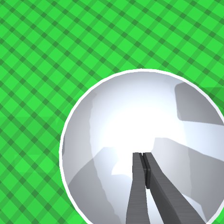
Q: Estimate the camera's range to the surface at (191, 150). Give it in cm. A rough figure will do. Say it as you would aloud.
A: fourteen centimetres
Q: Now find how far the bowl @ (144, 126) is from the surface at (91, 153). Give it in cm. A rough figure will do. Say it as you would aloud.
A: eight centimetres
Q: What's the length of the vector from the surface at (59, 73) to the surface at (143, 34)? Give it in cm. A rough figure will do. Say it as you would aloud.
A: fourteen centimetres
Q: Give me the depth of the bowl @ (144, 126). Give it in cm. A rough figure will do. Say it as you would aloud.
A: seventeen centimetres
